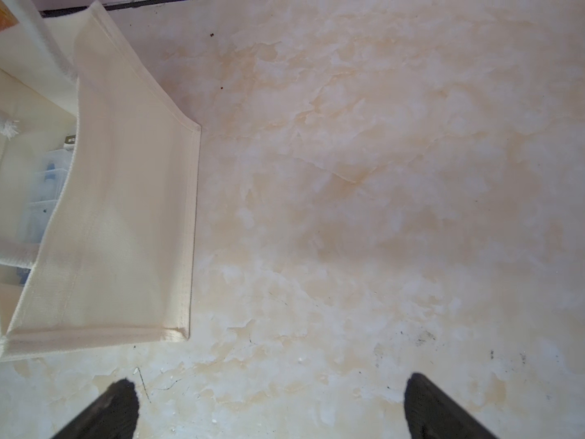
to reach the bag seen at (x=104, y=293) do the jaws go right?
No
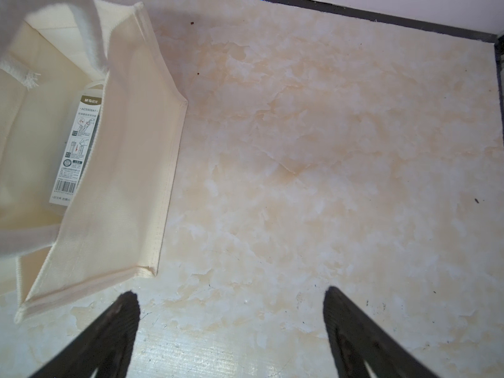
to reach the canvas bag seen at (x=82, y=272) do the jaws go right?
No
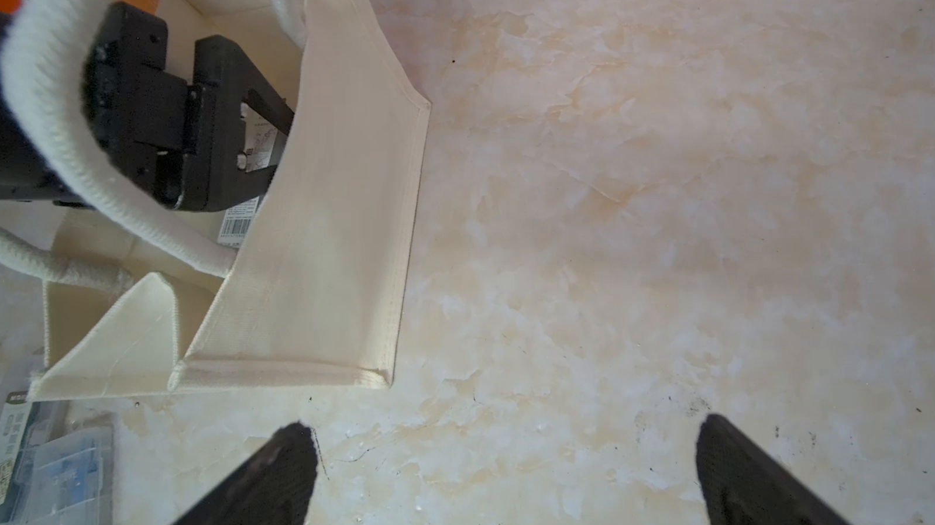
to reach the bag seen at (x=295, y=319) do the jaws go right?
No
